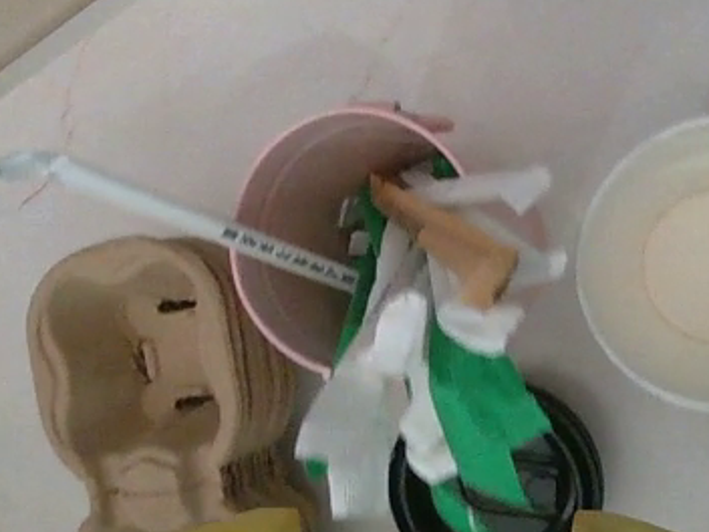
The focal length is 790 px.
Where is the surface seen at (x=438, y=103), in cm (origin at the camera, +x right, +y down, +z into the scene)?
(4.1, -7.9, 38.3)

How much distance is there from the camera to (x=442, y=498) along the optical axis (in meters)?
0.193

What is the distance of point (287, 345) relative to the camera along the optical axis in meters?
0.286

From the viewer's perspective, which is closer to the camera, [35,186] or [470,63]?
[470,63]

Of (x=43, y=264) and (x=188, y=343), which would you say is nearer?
(x=188, y=343)

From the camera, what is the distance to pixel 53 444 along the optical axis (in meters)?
0.366

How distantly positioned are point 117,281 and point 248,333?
0.209 feet

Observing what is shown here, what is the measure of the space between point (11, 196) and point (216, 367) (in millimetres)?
241

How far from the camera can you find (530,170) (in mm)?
189

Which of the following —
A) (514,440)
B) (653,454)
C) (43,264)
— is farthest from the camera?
(43,264)

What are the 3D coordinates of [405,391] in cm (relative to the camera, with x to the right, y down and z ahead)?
(1.2, 2.9, 18.2)

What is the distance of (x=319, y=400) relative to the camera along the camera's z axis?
19.0 cm

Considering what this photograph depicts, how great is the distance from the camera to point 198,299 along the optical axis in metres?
0.330

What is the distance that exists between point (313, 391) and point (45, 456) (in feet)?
0.599

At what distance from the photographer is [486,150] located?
37.3 cm

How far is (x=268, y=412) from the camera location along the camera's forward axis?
34.8 cm

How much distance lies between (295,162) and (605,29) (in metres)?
0.158

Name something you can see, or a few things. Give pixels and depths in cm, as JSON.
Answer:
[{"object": "pink cup", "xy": [285, 228], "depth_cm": 32.1}]
